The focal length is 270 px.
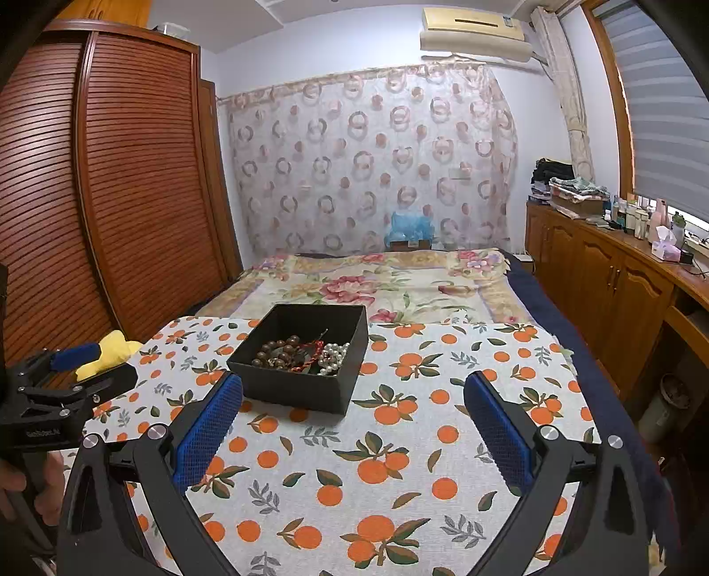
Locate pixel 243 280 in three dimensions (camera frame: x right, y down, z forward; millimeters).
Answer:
(-565, -94, 1333)

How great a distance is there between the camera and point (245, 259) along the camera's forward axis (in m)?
2.43

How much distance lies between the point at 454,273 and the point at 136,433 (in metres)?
1.29

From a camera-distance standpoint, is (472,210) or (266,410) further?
(472,210)

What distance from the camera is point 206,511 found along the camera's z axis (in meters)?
0.16

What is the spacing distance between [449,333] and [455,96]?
6.743ft

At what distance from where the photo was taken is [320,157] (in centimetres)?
192.8

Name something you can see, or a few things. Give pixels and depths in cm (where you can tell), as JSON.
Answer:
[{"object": "slatted wooden wardrobe", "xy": [111, 200]}, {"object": "box", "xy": [306, 381], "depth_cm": 24.6}]

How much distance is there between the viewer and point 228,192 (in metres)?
2.10

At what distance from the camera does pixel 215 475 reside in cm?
19.7

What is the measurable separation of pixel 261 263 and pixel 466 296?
110.1cm

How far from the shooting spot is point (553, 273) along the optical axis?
59.10 inches

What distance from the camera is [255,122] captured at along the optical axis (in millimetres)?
1828

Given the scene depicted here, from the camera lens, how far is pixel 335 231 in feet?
7.17

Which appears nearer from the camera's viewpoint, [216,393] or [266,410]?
[216,393]

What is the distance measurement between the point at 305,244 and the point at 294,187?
500 mm

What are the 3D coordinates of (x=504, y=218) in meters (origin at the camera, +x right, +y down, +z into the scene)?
(1.198, -0.634, 1.854)

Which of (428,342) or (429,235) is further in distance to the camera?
(429,235)
